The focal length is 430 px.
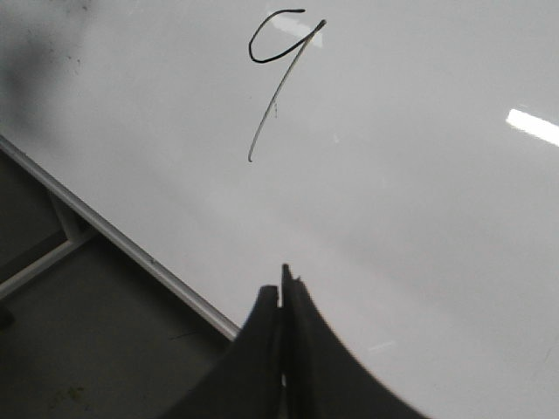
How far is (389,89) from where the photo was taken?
0.349 meters

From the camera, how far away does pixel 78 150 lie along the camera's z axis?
1.796 feet

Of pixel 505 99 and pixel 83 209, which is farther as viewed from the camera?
pixel 83 209

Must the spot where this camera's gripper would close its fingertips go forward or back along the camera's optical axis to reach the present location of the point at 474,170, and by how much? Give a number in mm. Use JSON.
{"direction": "forward", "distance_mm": 205}

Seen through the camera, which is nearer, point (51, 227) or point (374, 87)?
point (374, 87)

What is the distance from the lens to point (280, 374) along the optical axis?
0.277 ft

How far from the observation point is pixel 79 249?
127.7cm

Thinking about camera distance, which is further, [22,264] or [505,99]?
[22,264]

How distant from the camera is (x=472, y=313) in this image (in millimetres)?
332

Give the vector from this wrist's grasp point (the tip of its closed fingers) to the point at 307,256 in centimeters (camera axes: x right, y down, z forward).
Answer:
(2.6, 2.1, 28.3)

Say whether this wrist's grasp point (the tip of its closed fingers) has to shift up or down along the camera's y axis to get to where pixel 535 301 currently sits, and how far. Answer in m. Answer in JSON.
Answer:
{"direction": "down", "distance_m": 0.041}

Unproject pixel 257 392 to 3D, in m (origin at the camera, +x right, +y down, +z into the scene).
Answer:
(-0.003, 0.030, 0.067)

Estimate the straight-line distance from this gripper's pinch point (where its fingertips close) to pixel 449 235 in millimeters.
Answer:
254

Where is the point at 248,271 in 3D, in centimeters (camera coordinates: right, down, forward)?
(-2.9, 7.3, 43.5)

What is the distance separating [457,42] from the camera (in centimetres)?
31.9

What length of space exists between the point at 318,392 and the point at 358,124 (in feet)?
1.045

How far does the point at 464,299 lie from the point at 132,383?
0.949m

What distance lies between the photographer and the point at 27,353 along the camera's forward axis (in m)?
1.103

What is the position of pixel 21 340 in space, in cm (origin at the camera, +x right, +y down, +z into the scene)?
(-66.1, 36.4, 112.3)

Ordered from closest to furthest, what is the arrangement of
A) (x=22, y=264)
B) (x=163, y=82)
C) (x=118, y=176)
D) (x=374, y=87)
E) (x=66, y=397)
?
(x=374, y=87)
(x=163, y=82)
(x=118, y=176)
(x=66, y=397)
(x=22, y=264)

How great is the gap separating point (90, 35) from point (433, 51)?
1.298 feet

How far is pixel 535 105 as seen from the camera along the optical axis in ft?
0.977

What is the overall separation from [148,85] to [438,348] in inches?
15.27

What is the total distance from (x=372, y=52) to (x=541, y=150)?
14.6cm

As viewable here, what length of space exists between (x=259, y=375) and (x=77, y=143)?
0.545 m

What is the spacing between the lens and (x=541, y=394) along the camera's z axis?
0.314 m

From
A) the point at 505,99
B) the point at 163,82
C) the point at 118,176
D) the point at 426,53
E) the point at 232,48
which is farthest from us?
the point at 118,176
